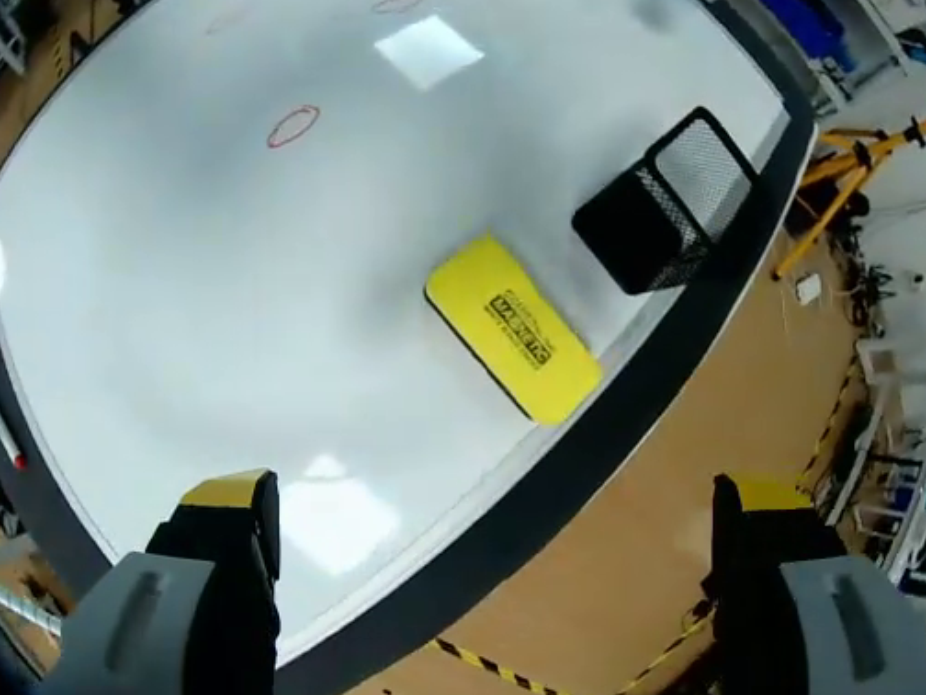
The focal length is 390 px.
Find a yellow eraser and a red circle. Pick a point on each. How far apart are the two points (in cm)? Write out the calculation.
Yellow eraser: at (484, 295), depth ≈ 20.9 cm
Red circle: at (309, 111), depth ≈ 21.9 cm
Offset across the image ≈ 17.8 cm
Depth offset = 21.9 − 20.9 = 1.0 cm
Total distance = √(offset across the image² + depth offset²) = √(17.8² + 1.0²) = 17.8 cm
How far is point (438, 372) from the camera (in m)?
0.224
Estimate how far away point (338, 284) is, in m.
0.215
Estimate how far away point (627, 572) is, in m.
1.067
